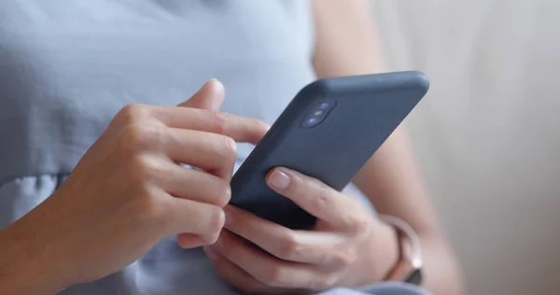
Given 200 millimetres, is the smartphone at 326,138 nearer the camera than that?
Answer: No.
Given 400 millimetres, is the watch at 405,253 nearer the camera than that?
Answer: No.
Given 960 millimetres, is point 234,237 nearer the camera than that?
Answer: Yes.
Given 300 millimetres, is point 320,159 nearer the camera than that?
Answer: No.
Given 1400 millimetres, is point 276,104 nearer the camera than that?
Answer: Yes.
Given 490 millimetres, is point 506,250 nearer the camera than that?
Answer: No.
